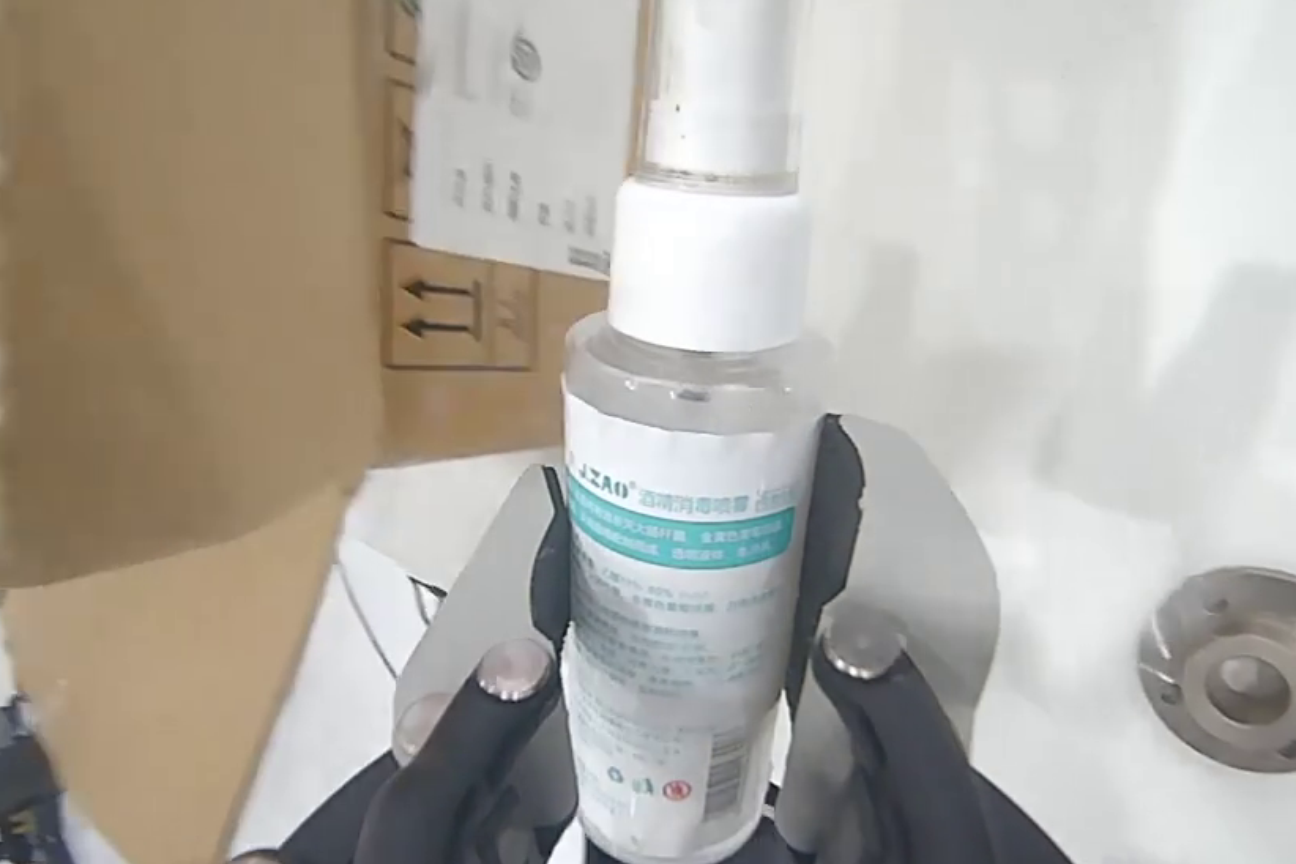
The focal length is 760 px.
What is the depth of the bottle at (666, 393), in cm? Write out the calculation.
Physical size: about 3.4 cm
Edges: (565, 387), (818, 402)
Apparent size = sqrt((818 - 565)^2 + (402 - 387)^2) = 253 px
Depth = focal length * physical size / apparent size = 760 * 3.4 / 253 = 10.2 cm
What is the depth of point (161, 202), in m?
0.132
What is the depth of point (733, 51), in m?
0.088
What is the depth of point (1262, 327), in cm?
19.2
